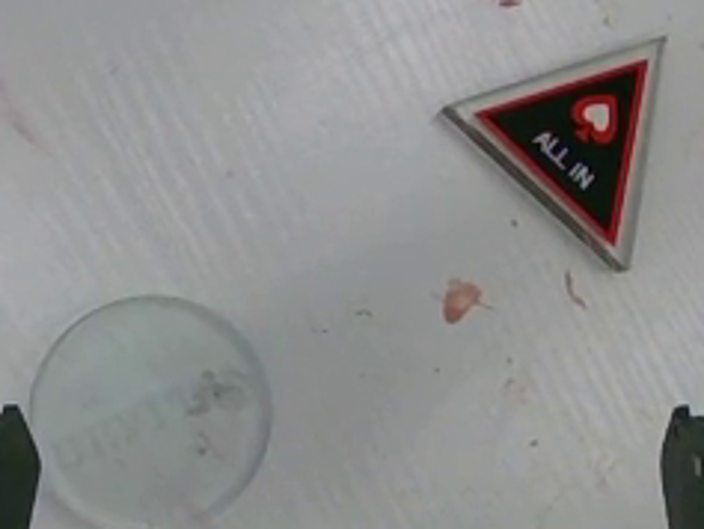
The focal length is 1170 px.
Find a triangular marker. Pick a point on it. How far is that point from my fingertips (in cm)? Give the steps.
Where the fingertips would meet: at (344, 446), depth ≈ 14.9 cm
Triangular marker: at (568, 135), depth ≈ 33.3 cm
Ahead = object depth - fingertip depth = 33.3 - 14.9 = 18.4 cm
Right of the fingertips ≈ 5.6 cm
Down from the fingertips ≈ -6.6 cm
Total distance = √(ahead² + right² + down²) = √(18.4² + 5.6² + (-6.6)²) = 20.3 cm
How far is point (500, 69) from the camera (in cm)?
33.6
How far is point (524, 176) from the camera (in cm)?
33.1
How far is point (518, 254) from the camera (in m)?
0.34
